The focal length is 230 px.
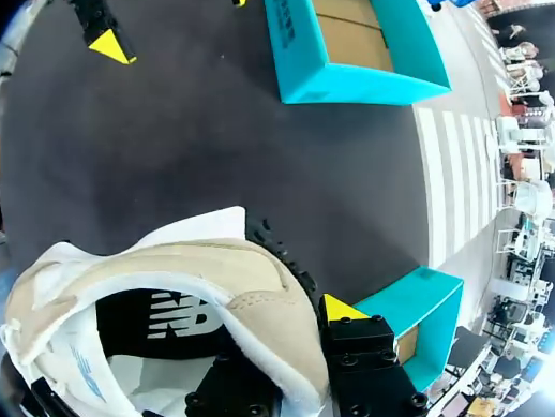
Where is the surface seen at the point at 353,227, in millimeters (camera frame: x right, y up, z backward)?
(142, -36, -407)

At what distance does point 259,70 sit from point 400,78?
0.733ft

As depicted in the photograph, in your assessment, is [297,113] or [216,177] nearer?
[216,177]

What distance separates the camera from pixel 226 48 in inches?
12.08

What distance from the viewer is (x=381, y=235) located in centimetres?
43.2

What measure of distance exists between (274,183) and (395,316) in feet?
1.074

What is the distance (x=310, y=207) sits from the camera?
377 millimetres

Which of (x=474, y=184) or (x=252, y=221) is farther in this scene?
(x=474, y=184)

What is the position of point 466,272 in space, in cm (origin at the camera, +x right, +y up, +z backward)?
(229.1, -79.7, -196.7)

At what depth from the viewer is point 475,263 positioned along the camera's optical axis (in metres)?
2.040

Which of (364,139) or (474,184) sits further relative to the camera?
(474,184)

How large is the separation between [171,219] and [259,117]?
0.676 ft

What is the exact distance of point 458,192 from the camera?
1713 millimetres

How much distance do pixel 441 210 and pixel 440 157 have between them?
48.9 cm

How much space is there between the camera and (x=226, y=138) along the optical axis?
12.88 inches

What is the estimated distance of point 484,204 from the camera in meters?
1.989

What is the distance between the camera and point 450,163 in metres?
1.631
